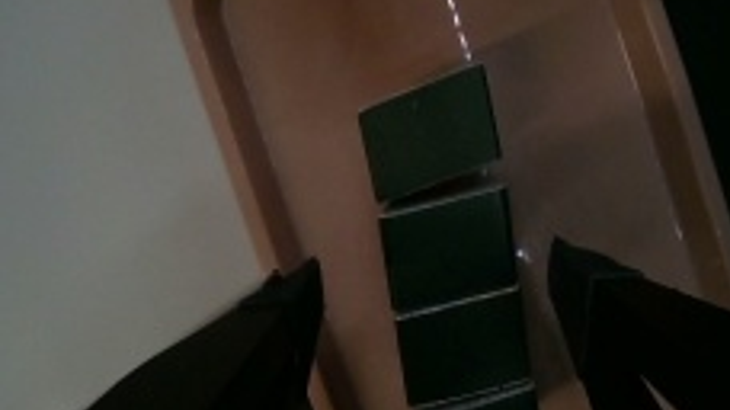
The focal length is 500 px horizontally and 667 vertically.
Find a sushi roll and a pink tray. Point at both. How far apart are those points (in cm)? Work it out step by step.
Sushi roll: at (446, 289), depth: about 14.8 cm
Pink tray: at (289, 1), depth: about 17.7 cm
Offset across the image: about 9.1 cm
Depth offset = 17.7 - 14.8 = 2.9 cm
Distance = sqrt(offset across the image^2 + depth offset^2) = sqrt(9.1^2 + 2.9^2) = 9.6 cm
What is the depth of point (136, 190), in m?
0.18
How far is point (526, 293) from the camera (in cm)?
18.2
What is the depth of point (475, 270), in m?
0.15
